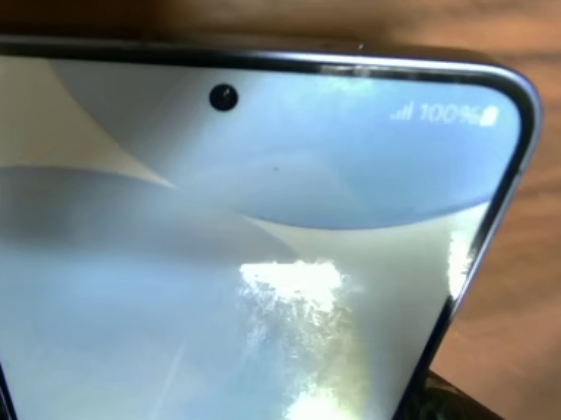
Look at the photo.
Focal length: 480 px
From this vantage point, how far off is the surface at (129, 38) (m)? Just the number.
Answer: 0.062
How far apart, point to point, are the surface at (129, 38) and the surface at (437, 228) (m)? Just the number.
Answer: 0.051
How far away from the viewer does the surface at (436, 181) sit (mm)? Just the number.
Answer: 69
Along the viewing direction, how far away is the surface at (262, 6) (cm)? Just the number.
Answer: 6.6
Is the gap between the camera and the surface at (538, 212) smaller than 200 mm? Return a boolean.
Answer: true
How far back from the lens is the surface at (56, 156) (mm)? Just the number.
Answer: 58
